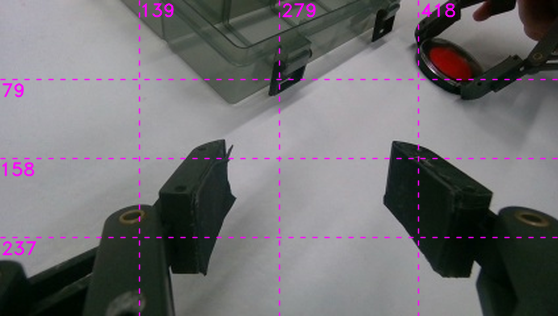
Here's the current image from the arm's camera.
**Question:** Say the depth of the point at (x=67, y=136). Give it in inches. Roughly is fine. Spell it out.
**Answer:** five inches

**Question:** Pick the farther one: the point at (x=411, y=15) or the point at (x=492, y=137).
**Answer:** the point at (x=411, y=15)

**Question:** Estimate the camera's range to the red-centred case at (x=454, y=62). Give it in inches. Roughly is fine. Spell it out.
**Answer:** ten inches

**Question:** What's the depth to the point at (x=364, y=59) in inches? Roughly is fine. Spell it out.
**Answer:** nine inches

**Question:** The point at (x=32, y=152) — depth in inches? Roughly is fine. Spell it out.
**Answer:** five inches

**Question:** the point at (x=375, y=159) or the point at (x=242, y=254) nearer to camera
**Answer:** the point at (x=242, y=254)

